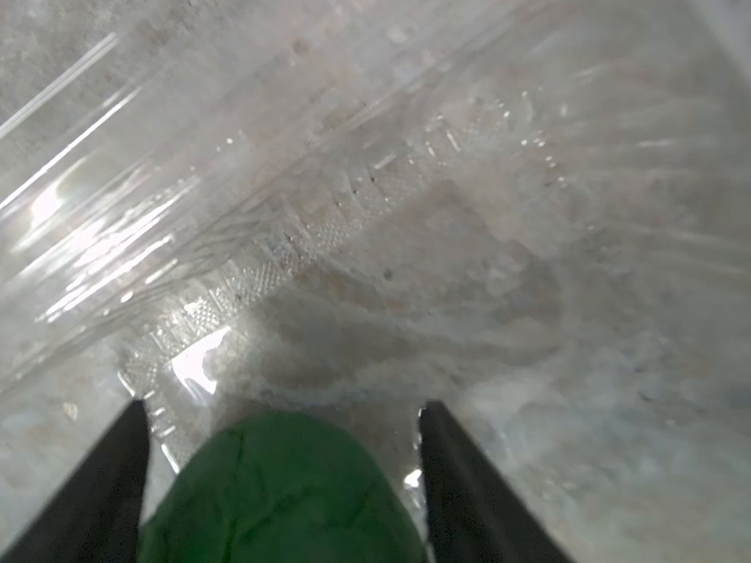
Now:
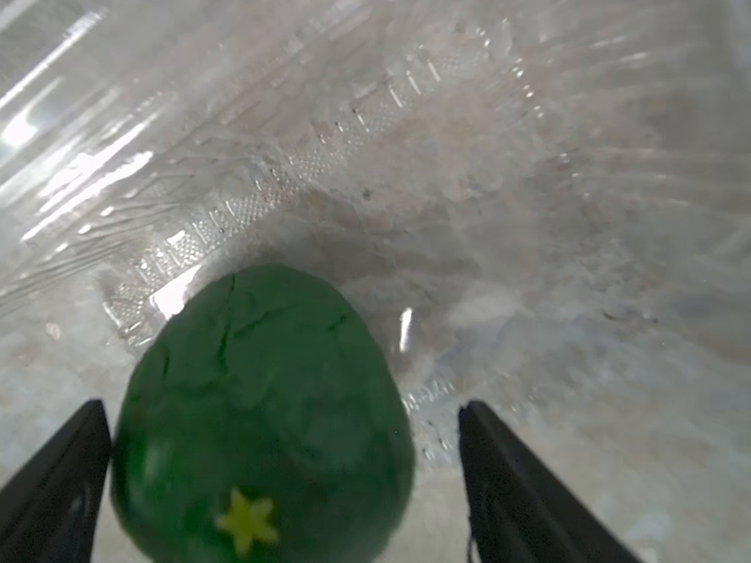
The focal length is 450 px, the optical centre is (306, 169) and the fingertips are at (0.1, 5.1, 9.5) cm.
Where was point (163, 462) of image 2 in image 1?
out of view
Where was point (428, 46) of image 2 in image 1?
[447, 117]
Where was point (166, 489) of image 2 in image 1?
out of view
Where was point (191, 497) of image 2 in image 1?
out of view
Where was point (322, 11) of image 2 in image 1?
[345, 101]
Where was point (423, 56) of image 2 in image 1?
[442, 126]
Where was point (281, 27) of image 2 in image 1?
[305, 115]
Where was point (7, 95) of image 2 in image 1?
[32, 176]
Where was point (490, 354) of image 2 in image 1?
[522, 442]
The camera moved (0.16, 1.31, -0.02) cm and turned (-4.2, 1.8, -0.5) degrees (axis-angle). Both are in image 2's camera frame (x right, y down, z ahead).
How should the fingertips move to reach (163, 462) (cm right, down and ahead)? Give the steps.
Match in image 1: out of view, so can't triangulate
Estimated depth ≈ 8.2 cm
Right of the camera ≈ -2.6 cm
Down from the camera ≈ 5.0 cm
Offset = (right, down, depth) - fingertips = (-2.6, 5.0, 8.2) - (0.1, 5.1, 9.5) = (-2.7, -0.1, -1.3) cm
If I closed now, would that point be between the fingertips? maybe
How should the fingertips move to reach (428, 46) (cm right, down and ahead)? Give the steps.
Match in image 1: (447, 117)
Lens distortion: small, but non-square pixels can throw off triangulation
Estimated depth ≈ 13.3 cm
Right of the camera ≈ 3.6 cm
Down from the camera ≈ -3.4 cm
Offset = (right, down, depth) - fingertips = (3.6, -3.4, 13.3) - (0.1, 5.1, 9.5) = (3.5, -8.5, 3.8) cm
If I closed now, would that point be between the fingertips? no
